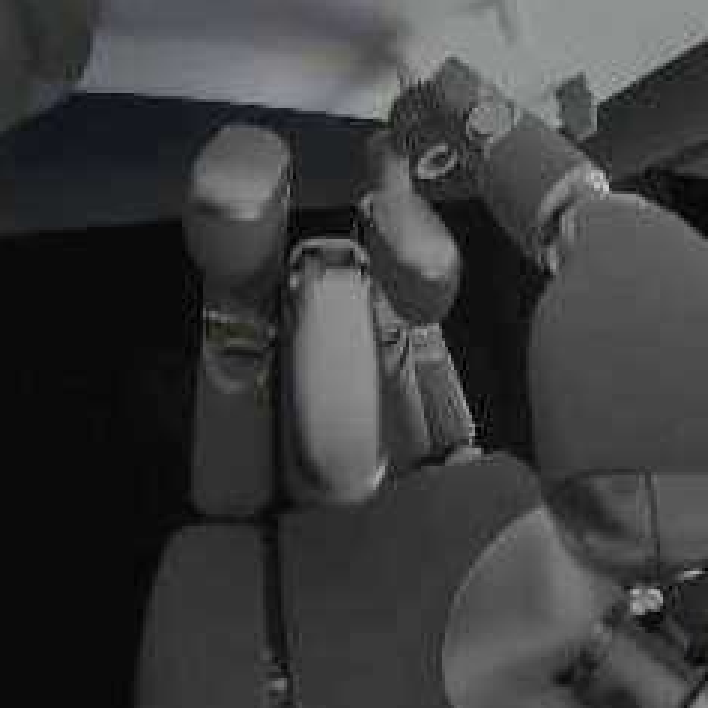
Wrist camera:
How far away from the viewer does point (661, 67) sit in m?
~0.175 m
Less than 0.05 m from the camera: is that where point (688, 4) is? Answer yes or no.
No
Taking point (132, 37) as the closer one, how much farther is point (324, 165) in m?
~0.130 m
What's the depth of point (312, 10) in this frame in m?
~0.099 m
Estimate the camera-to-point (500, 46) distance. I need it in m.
~0.130 m
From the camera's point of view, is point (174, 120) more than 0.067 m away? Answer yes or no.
Yes
